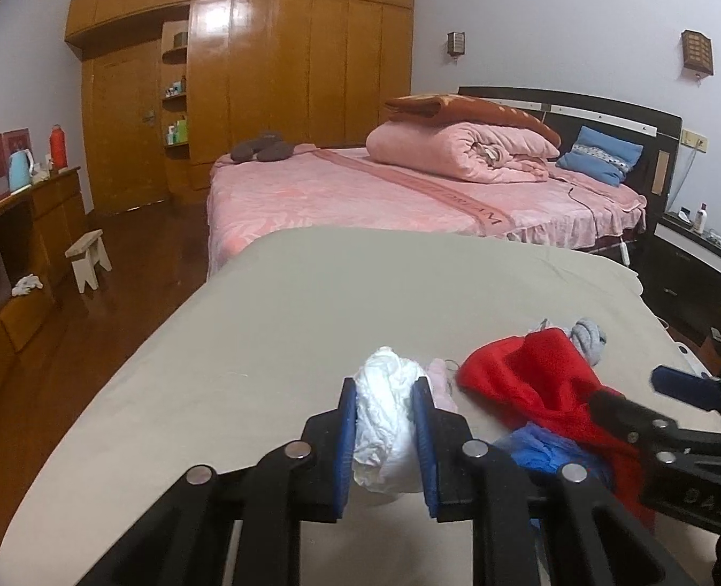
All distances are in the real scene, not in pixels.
The Euclidean distance from the point at [624, 319] to the point at [377, 459] measures thirty-five centimetres.
The Euclidean distance from the point at [364, 278] to the point at [168, 399] measures twenty-three centimetres.
The Euclidean distance from the point at [459, 343] to the point at [160, 297] measures one hundred fifty-five centimetres.
The point at [459, 343] has a depth from the camera of twenty-six centimetres.
